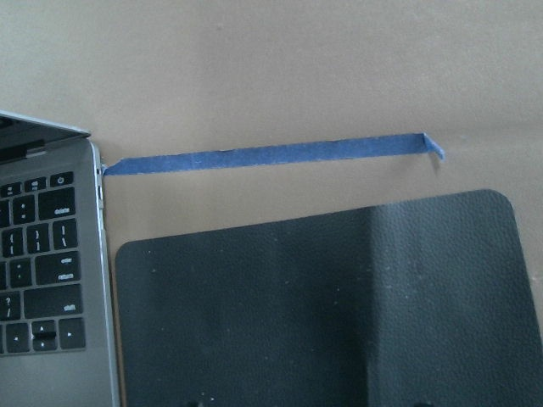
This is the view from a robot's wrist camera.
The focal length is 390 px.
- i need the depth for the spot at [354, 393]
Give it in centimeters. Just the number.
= 18.6
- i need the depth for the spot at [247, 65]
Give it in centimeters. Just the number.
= 21.6
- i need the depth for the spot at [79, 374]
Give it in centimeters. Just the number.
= 21.8
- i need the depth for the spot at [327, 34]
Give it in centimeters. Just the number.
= 20.5
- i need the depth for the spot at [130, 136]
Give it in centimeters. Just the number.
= 23.1
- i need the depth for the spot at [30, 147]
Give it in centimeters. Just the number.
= 23.8
